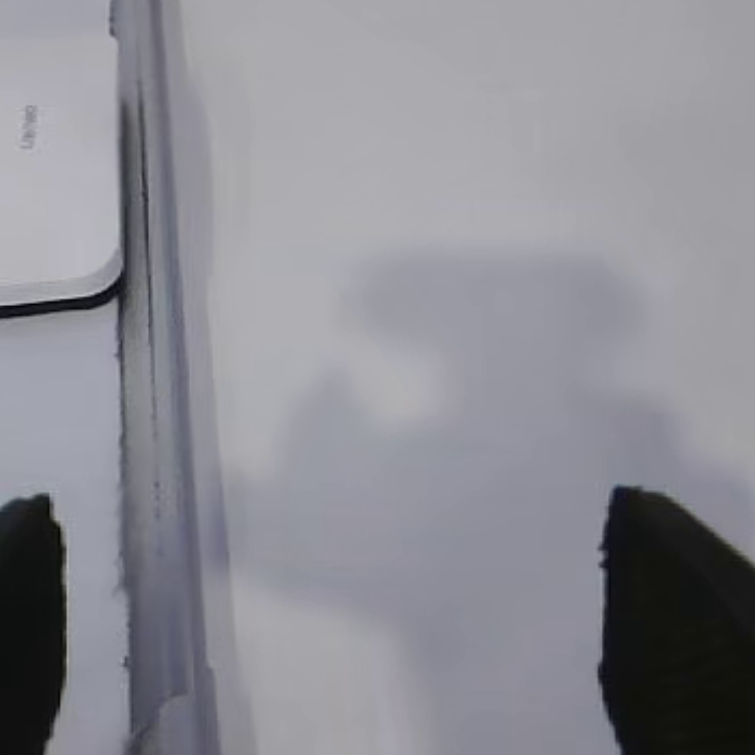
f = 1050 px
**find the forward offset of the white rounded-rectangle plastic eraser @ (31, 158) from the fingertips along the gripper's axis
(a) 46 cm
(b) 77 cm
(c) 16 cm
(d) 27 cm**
d

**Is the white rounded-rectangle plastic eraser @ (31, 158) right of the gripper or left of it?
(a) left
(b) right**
a

